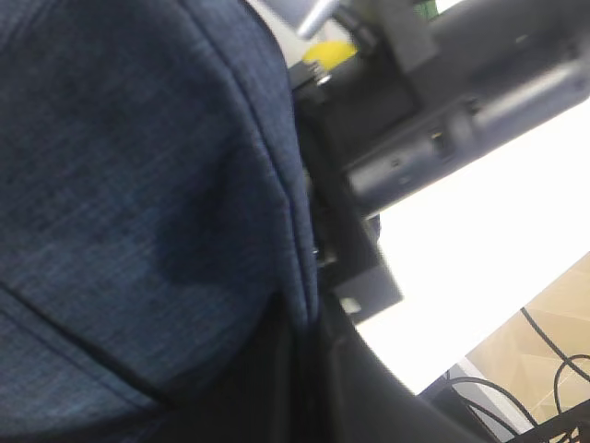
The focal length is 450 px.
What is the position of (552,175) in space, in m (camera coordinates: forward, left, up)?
(0.370, -0.208, 0.025)

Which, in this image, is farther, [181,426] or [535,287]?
[535,287]

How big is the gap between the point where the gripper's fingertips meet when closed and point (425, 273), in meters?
0.233

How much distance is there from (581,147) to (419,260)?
0.177 metres

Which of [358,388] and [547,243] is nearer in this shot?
[358,388]

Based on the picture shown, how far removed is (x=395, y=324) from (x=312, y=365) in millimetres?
251

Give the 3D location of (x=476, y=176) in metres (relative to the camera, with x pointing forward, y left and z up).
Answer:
(0.341, -0.136, 0.022)

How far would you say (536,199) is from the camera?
1.202 ft

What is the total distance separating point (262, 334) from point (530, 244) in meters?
0.338

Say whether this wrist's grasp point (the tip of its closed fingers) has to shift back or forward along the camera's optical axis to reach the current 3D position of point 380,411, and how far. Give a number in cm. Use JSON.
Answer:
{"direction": "back", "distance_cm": 5.1}

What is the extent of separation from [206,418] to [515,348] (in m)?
1.494

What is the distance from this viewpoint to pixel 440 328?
0.343 metres

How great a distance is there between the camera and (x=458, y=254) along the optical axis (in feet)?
1.125

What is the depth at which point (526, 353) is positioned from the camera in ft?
4.483

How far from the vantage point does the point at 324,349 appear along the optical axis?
88 mm

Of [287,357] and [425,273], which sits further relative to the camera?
[425,273]

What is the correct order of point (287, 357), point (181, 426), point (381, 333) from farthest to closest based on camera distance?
1. point (381, 333)
2. point (287, 357)
3. point (181, 426)

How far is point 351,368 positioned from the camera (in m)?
0.082

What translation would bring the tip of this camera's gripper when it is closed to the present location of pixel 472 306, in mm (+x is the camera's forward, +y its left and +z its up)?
(233, -135, -42)

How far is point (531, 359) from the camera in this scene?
4.511ft

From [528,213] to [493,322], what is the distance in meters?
0.091

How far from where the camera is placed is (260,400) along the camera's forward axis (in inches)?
2.83

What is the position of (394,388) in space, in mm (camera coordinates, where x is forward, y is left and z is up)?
(76, -17, -30)

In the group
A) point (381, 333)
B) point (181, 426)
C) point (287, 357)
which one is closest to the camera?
point (181, 426)

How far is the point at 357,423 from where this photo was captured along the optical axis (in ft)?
0.213

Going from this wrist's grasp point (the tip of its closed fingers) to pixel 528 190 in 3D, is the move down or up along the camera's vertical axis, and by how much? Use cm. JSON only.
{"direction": "up", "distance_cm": 4.8}

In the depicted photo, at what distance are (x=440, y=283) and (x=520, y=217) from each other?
0.291ft
